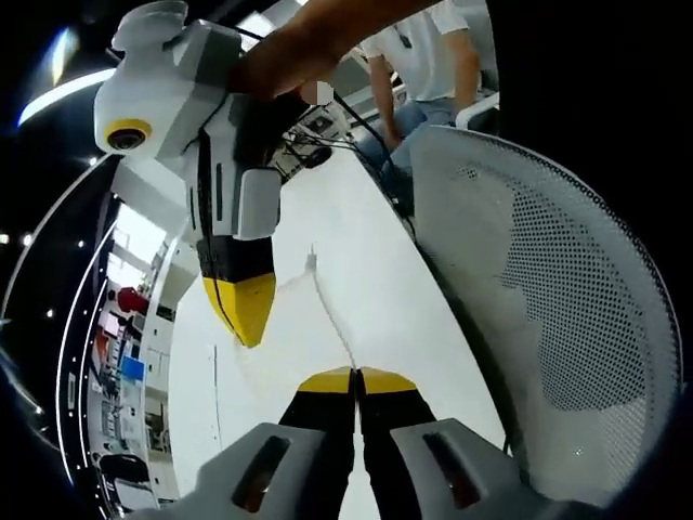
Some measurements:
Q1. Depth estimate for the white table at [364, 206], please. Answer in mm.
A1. Looks like 429 millimeters.

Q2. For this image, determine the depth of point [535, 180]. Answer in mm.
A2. That's 118 millimeters.

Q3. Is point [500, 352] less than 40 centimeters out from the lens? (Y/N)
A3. Y

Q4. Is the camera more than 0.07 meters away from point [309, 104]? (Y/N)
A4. Y

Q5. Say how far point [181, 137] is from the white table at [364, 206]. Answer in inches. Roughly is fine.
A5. About 14 inches.

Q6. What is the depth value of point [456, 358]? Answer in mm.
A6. 221 millimeters.

